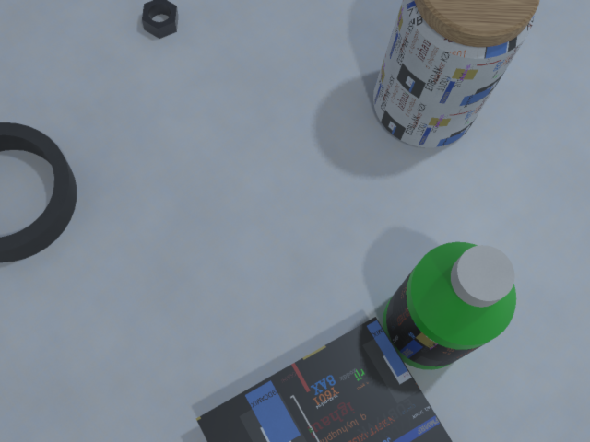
Out of the nut seen at x=159, y=9 and the bottle seen at x=451, y=305, which one is the farther away? the nut
When you look at this picture and think about how far things are from the camera, which would you say is nearer, the surface at x=65, y=375 or the surface at x=372, y=46? the surface at x=65, y=375
Please report the distance between the lens and the surface at x=377, y=367. 45.3cm
Tell me how far into the scene the surface at x=349, y=280 sits, measured from the camera. 50.1cm
From where this photo was taken, how far away is the surface at x=7, y=260? 48.6cm
Q: distance between the bottle seen at x=451, y=305 and the nut seen at x=159, y=9? 33.6cm
Work out how far the surface at x=400, y=67 is from the camera's viewpoint. 46.8cm
